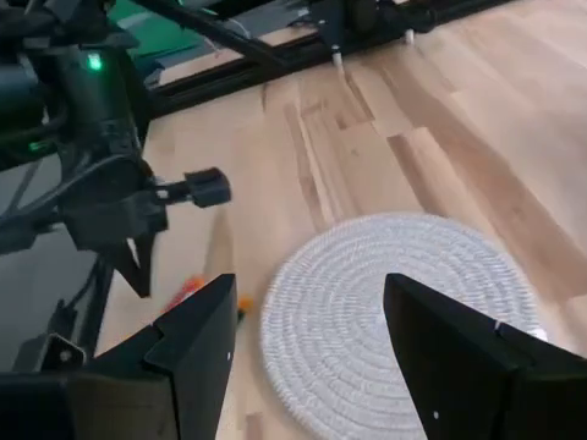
distance camera to the point at (519, 356) = 0.062 meters.
deeper of the point at (198, 132) and the point at (0, 331) = The point at (0, 331).
estimated depth of the point at (104, 58) = 0.266 meters.
measured depth of the point at (168, 247) = 0.413 meters.
depth reading for the point at (395, 172) = 0.400 meters.
distance camera to the point at (520, 181) = 0.351 meters.
